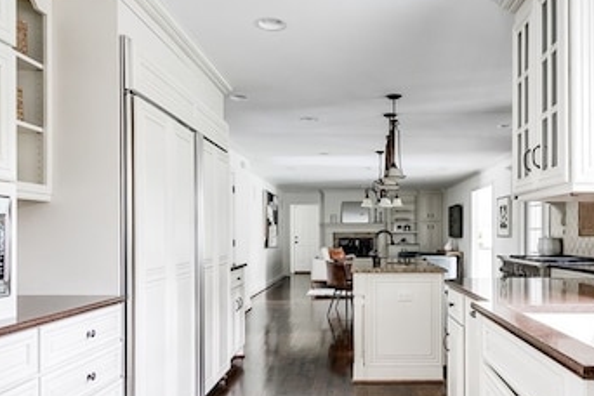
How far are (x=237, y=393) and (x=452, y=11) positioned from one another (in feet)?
9.70

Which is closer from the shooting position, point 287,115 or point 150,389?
point 150,389

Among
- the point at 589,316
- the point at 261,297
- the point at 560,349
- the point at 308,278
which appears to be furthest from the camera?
the point at 308,278

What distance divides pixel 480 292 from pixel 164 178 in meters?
1.80

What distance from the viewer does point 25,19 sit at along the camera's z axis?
2.64 meters

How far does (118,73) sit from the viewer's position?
260cm

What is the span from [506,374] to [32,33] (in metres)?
2.55

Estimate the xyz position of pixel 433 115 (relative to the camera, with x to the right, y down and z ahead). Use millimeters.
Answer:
(1426, -845, 5290)

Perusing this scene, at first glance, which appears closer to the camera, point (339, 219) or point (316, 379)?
point (316, 379)

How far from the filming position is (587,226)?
12.8 feet

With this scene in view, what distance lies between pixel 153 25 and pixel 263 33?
0.66 m

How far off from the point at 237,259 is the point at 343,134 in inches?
111

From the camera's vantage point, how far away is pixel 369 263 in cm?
468

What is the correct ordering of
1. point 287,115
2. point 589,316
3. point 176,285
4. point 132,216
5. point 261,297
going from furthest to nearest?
point 261,297 > point 287,115 > point 176,285 > point 132,216 > point 589,316

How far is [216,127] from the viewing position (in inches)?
165

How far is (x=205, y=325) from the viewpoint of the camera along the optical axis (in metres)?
3.56

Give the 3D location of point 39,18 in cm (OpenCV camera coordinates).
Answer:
(-119, -83, 265)

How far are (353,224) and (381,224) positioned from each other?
0.73 metres

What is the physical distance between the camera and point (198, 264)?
3.48m

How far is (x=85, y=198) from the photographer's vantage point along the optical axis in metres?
2.59

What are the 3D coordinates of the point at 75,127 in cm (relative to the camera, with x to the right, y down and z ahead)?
(-103, -32, 262)

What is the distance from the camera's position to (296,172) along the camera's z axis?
10.3 m

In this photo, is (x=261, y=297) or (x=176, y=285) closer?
(x=176, y=285)
